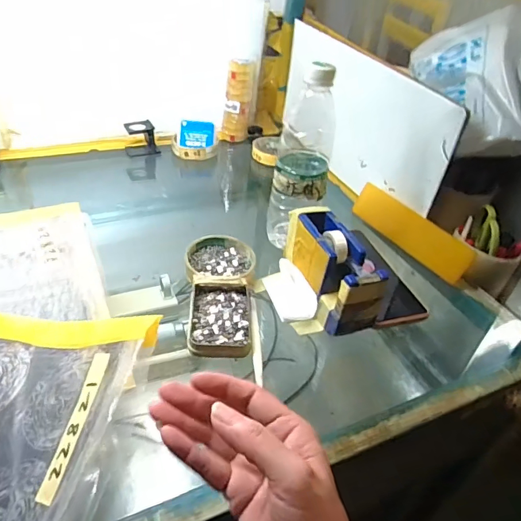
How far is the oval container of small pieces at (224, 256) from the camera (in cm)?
51.4
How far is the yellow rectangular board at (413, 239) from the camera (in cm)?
58.7
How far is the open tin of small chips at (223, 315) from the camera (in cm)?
44.7
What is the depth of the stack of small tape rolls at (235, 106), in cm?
81.5
